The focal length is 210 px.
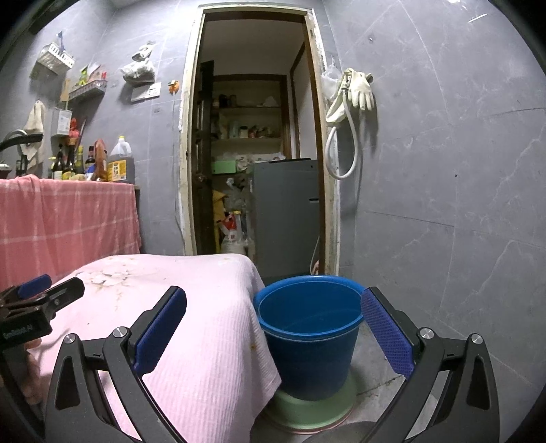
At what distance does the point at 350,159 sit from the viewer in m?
0.952

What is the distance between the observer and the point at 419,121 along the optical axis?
0.493m

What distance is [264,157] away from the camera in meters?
2.162

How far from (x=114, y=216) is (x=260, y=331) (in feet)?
2.191

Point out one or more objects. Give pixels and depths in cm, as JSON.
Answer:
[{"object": "hose", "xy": [355, 139], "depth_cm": 82.3}, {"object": "pink cloth", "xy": [191, 341], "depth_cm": 20.0}, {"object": "open doorway", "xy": [259, 153], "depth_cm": 216.2}, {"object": "blue bucket", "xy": [309, 336], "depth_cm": 31.6}]

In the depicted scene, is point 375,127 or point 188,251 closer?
point 375,127

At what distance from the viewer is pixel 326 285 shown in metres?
0.542

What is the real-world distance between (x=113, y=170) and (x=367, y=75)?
120.8 cm

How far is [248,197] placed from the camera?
1.598 m

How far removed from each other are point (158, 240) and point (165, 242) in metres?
0.035

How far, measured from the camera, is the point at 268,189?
51.34 inches

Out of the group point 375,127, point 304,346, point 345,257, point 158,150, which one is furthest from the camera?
point 345,257

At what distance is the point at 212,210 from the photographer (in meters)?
1.753

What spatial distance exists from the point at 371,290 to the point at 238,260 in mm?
407

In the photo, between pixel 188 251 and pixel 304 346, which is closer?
pixel 304 346

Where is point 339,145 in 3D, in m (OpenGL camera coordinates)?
(0.338, 0.403, -0.940)

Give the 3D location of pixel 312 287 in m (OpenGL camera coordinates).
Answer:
(0.116, -0.168, -0.556)

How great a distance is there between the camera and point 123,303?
23.9cm
